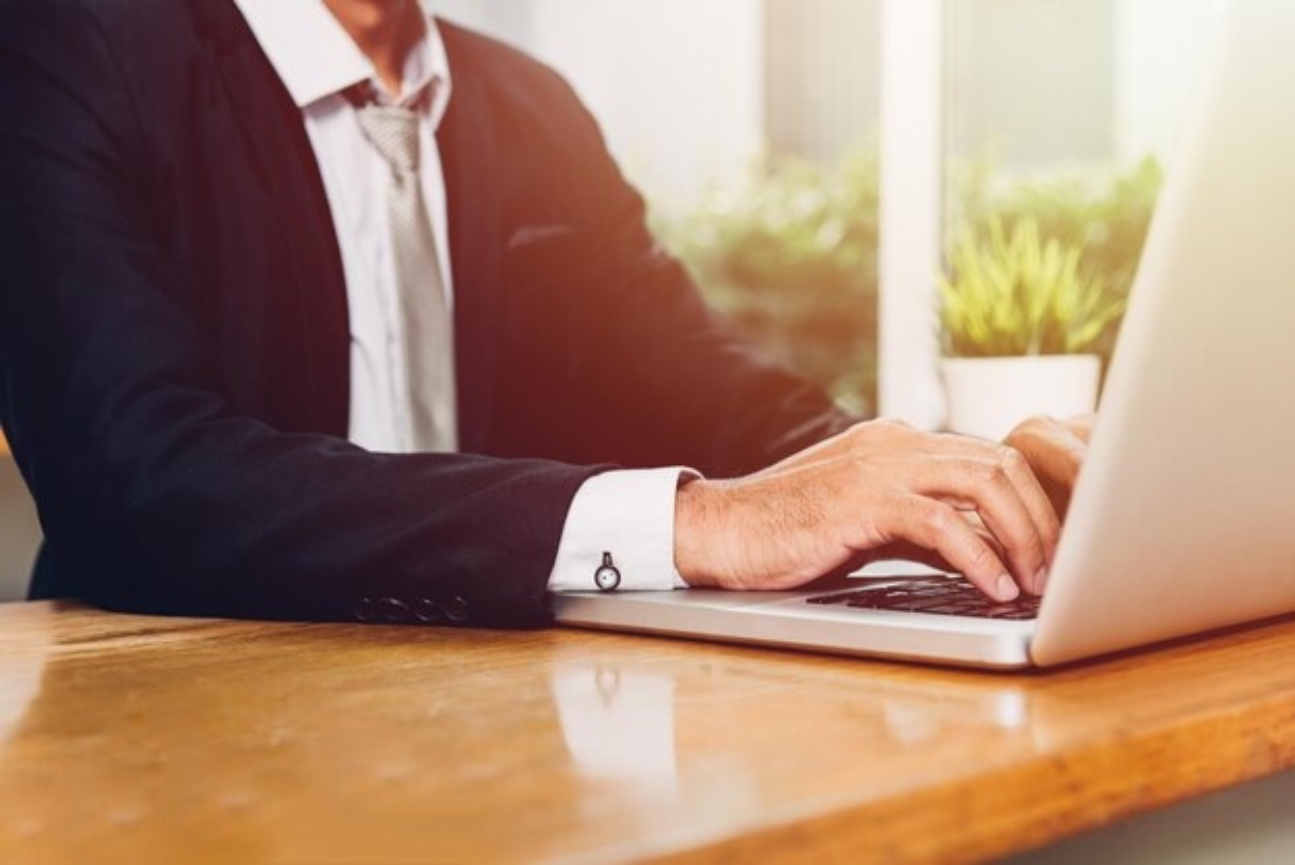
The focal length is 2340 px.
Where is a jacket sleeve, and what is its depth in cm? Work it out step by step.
Position in the image: (663, 323)
Edges: (534, 75), (758, 468)
Apparent span = √((758 − 534)² + (468 − 75)²) = 452 px
Physical span ≈ 32.6 cm
Distance = focal length × physical span / apparent span = 2340 × 32.6 / 452 = 168.8 cm
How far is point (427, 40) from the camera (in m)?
1.640
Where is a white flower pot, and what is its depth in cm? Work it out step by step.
Position in the image: (1016, 392)
Edges: (950, 400), (1099, 377)
Apparent span = √((1099 − 950)² + (400 − 377)²) = 151 px
Physical span ≈ 10.2 cm
Distance = focal length × physical span / apparent span = 2340 × 10.2 / 151 = 158.1 cm
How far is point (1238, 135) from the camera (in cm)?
83.8
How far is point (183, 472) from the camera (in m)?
1.137
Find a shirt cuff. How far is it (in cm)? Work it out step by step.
Position in the image: (621, 532)
Edges: (551, 590), (689, 468)
Apparent span = √((689 − 551)² + (590 − 468)²) = 184 px
Physical span ≈ 8.4 cm
Distance = focal length × physical span / apparent span = 2340 × 8.4 / 184 = 106.8 cm
